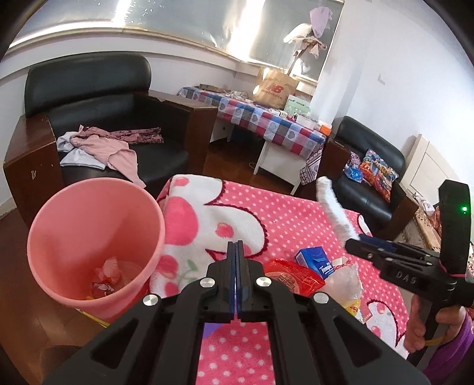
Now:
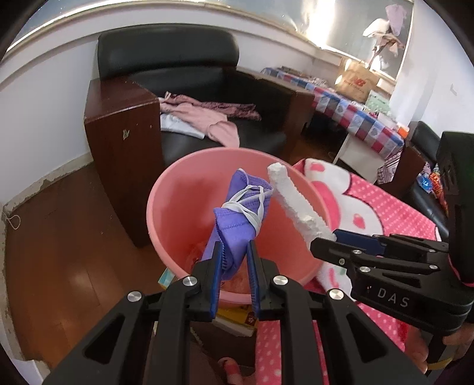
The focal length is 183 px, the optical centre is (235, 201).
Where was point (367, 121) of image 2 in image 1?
[282, 125]
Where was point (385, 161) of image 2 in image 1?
[307, 161]
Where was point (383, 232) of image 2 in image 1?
[265, 237]
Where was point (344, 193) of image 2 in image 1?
[208, 203]
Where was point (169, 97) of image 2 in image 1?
[81, 130]
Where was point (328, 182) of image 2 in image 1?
[188, 195]
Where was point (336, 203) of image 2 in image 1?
[194, 215]
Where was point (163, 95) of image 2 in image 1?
[77, 129]
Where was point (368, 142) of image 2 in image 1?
[286, 146]
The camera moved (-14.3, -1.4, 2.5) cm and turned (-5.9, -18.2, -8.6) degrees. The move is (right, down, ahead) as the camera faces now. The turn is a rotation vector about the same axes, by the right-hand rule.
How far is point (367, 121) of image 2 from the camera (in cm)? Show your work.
In image 1: (282, 125)
Lens distortion: too large to triangulate
Estimated depth ~ 93.6 cm
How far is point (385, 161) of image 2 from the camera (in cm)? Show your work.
In image 1: (307, 161)
Lens distortion: too large to triangulate
Estimated depth ~ 93.9 cm
